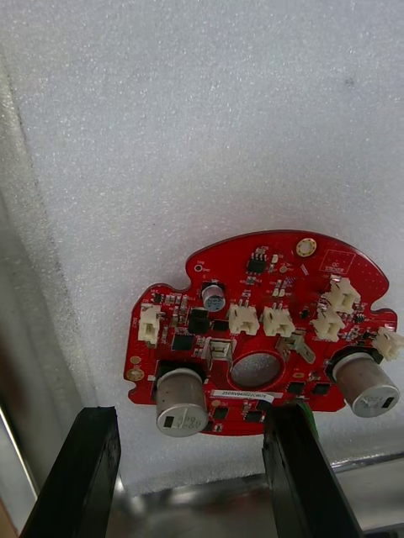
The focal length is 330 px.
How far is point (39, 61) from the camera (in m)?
0.09
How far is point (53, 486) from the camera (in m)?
0.08
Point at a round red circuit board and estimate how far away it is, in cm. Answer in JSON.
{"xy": [300, 281], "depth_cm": 9.9}
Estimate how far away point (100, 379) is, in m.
0.12
